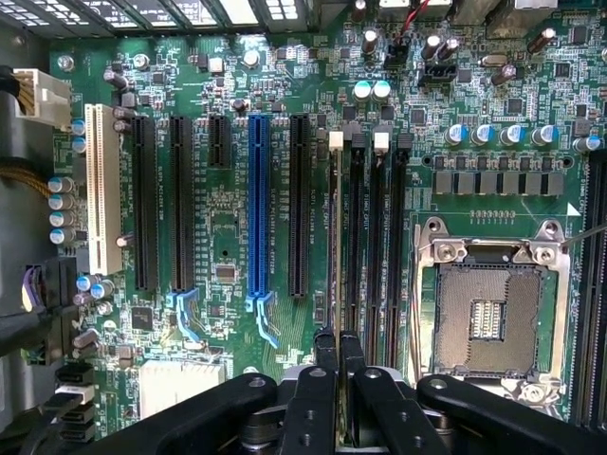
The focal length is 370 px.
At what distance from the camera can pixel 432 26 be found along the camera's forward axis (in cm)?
17.8

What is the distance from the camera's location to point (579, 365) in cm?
18.6

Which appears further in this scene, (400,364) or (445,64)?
(400,364)

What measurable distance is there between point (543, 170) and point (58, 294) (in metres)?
0.252

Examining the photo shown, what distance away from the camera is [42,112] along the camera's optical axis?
0.583ft

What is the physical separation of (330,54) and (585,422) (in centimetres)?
22.4

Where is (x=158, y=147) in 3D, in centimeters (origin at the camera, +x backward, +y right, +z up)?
(-19.5, -7.6, 4.4)

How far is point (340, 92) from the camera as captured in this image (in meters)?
0.185

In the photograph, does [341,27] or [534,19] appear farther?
[341,27]

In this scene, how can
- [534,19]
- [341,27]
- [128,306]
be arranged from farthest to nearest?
[128,306], [341,27], [534,19]

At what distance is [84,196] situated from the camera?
200mm

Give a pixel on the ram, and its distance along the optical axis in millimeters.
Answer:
(334, 246), 190 millimeters

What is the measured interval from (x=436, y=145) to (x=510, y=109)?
38mm

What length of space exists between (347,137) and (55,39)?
0.533 ft

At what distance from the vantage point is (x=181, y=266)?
19.2cm

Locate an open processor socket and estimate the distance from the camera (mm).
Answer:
(487, 314), 187 mm

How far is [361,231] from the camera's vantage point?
7.38 inches

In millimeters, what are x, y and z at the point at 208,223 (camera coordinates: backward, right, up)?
(-197, -50, 4)

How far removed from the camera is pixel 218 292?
0.655 feet
